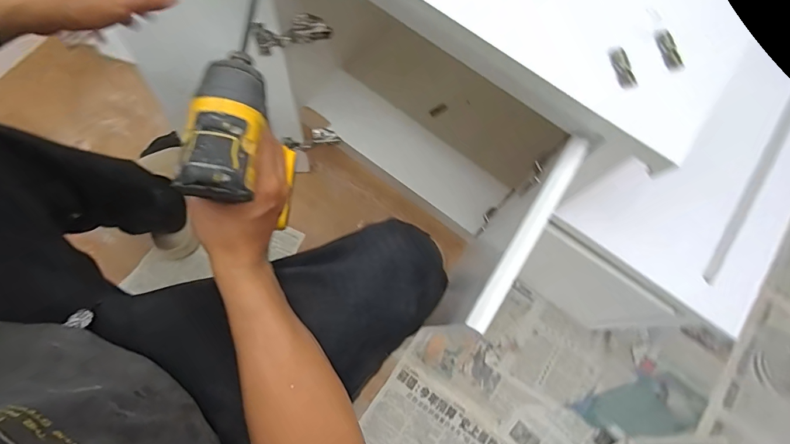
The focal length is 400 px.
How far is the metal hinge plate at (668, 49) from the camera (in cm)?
42.3
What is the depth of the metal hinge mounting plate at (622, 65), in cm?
41.3
